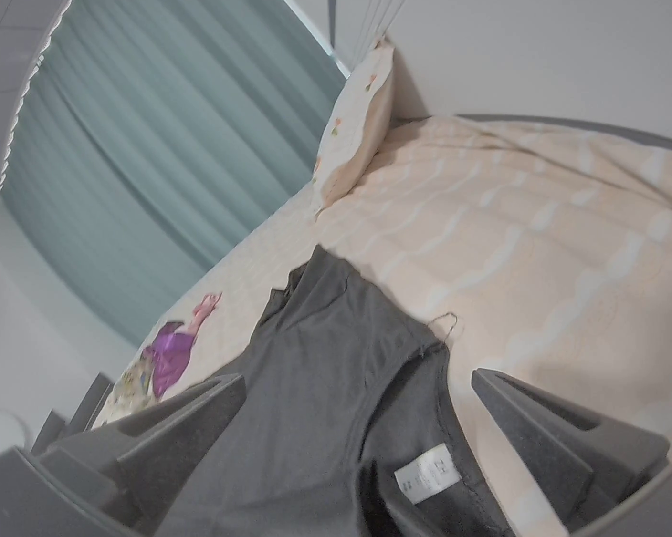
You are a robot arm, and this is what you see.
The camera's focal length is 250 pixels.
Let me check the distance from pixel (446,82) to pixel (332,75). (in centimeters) about 121.1 cm
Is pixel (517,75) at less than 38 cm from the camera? yes
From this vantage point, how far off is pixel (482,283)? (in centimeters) about 16.6 cm
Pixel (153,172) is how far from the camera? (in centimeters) about 140.4 cm
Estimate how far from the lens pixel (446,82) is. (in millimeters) about 332 mm
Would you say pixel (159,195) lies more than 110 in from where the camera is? no
